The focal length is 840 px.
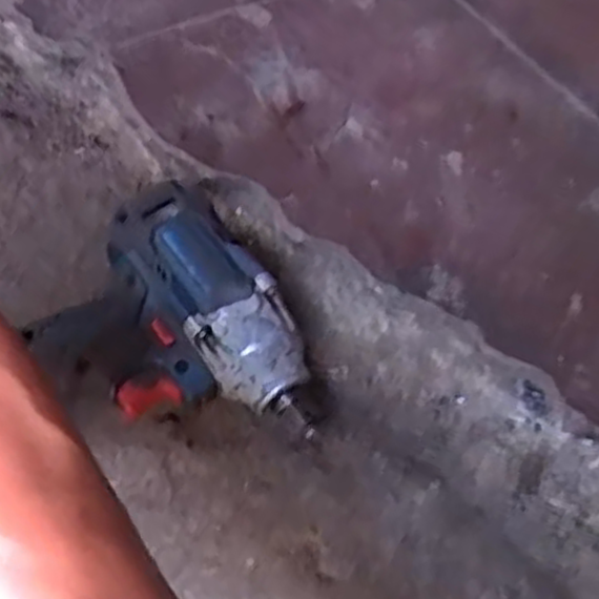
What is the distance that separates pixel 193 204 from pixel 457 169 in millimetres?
182

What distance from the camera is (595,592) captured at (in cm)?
40.5

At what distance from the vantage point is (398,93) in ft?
1.930

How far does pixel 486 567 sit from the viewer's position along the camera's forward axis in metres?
0.396

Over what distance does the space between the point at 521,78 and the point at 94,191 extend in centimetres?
29.7

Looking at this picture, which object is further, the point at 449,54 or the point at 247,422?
the point at 449,54

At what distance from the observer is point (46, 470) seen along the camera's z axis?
0.722ft

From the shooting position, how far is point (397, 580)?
38.9 cm

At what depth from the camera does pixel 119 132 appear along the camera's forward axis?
0.535m

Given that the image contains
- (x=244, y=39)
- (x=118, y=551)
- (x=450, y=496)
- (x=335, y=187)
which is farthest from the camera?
(x=244, y=39)

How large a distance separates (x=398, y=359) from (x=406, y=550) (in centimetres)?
11.0

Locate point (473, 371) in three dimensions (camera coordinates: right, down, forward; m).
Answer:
(0.091, 0.038, 0.459)

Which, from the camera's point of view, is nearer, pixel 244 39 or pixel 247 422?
pixel 247 422

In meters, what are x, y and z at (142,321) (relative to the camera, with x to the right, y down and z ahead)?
(-0.078, 0.011, 0.409)

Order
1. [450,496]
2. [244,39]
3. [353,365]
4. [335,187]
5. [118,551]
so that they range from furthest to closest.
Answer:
[244,39], [335,187], [353,365], [450,496], [118,551]

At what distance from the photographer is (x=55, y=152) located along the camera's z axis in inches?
21.00

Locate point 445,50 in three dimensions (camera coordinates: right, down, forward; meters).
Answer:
(0.101, -0.176, 0.610)

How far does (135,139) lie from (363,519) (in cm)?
27.7

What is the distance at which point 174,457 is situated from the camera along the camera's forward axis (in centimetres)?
41.6

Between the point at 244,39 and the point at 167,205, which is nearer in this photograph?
the point at 167,205

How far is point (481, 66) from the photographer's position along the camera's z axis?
0.595 m

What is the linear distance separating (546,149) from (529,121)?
0.029 m

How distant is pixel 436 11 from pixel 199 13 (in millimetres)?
175
